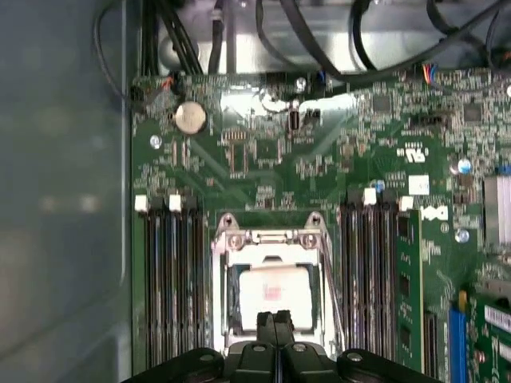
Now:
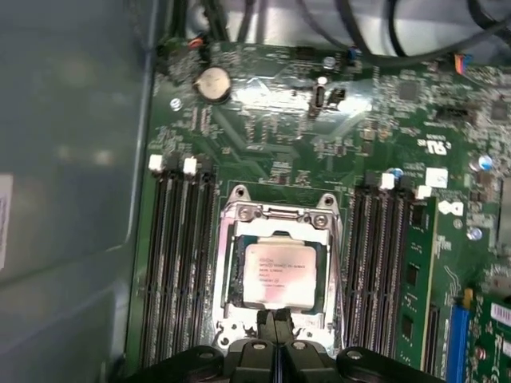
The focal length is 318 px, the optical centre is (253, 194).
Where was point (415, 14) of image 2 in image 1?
[381, 26]
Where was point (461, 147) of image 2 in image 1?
[439, 152]
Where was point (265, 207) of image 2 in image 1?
[254, 233]
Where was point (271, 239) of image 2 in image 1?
[263, 265]
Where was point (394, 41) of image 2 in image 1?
[362, 56]
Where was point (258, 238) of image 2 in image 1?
[250, 265]
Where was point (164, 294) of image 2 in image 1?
[165, 329]
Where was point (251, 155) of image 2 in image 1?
[235, 184]
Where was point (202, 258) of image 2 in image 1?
[198, 290]
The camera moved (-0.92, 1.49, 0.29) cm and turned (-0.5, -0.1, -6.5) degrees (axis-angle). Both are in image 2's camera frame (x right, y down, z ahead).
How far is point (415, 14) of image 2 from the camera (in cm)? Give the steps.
In image 1: (381, 26)
Lens distortion: small
Corrected for the turn = (381, 26) rotated by (0.5, 0.1, 6.5) degrees = (401, 38)
Disparity in y = 38 − 14 = 24 px
Pixels from centre = 38 − 194 = -156 px
Depth = (focal length × move down − pixels from centre × move ahead) / disparity = (318 × 1.49 − (-156) × 0.29) / 24 = (473.82 − (-45.24)) / 24 = 519.06 / 24 = 21.6 cm
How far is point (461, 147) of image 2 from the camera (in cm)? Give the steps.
In image 1: (439, 152)
Lens distortion: small
Corrected for the turn = (439, 152) rotated by (0.5, 0.1, 6.5) degrees = (444, 171)
Disparity in y = 171 − 147 = 24 px
Pixels from centre = 171 − 194 = -23 px
Depth = (focal length × move down − pixels from centre × move ahead) / disparity = (318 × 1.49 − (-23) × 0.29) / 24 = (473.82 − (-6.67)) / 24 = 480.49 / 24 = 20.0 cm
